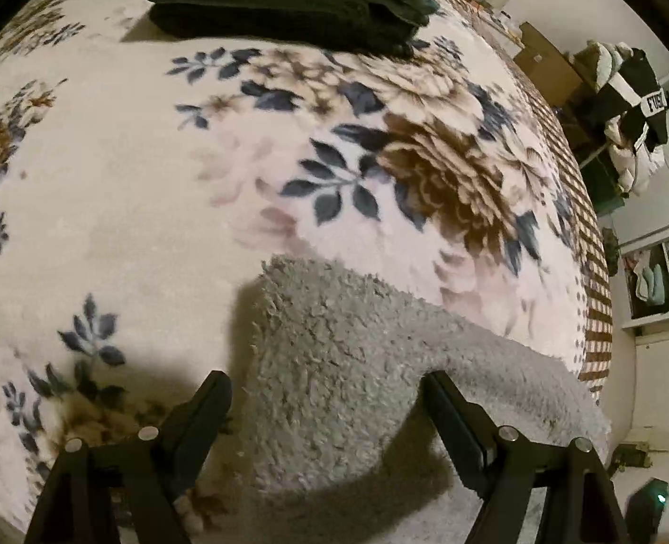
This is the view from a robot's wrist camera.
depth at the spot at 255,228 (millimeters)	202
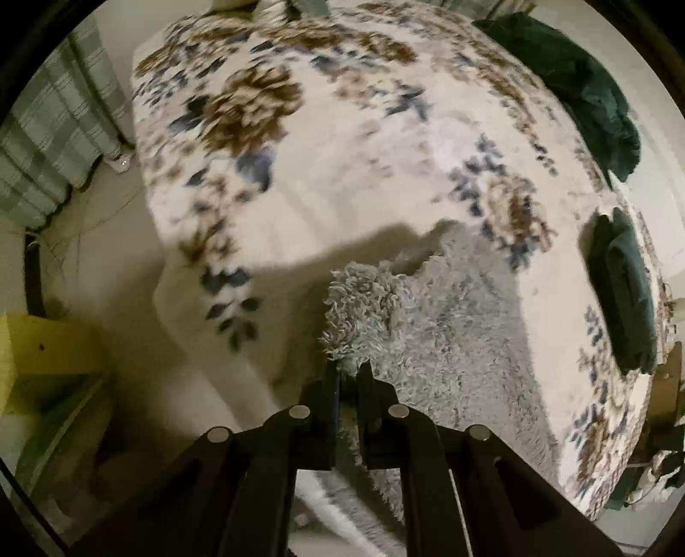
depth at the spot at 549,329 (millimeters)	228
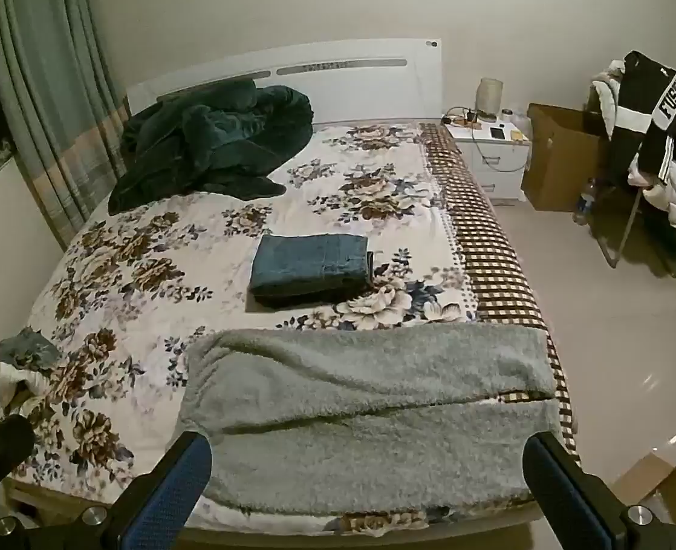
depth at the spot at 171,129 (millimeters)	1506
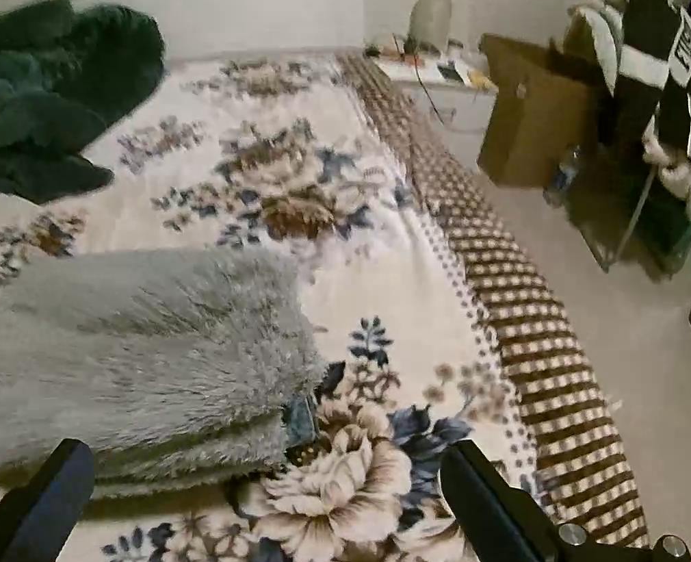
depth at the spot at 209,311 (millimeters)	321
